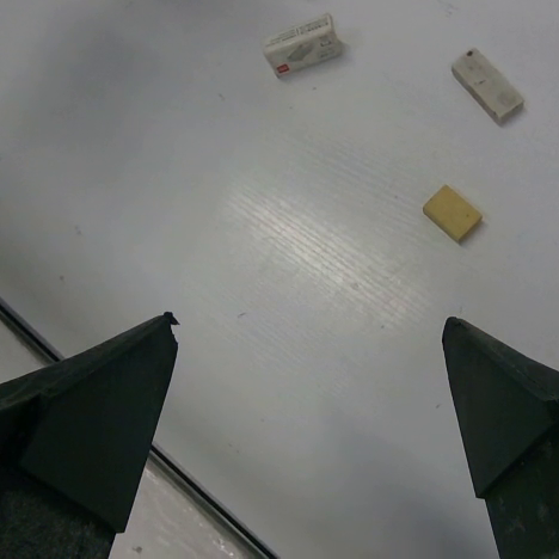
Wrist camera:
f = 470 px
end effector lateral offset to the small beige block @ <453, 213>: 8.6 cm to the right.
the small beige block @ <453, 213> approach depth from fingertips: 14.0 cm.
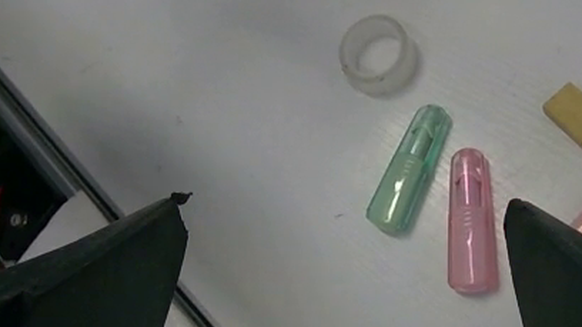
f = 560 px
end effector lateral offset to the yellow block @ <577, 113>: 12.6 cm to the right.
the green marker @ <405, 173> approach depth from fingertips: 12.7 cm.
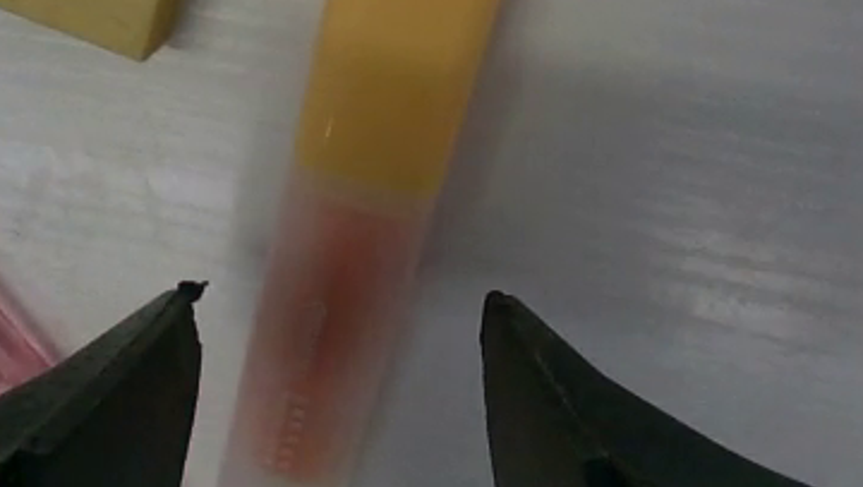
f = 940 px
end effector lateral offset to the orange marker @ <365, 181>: 0.5 cm to the right.
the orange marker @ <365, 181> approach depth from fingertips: 1.0 cm.
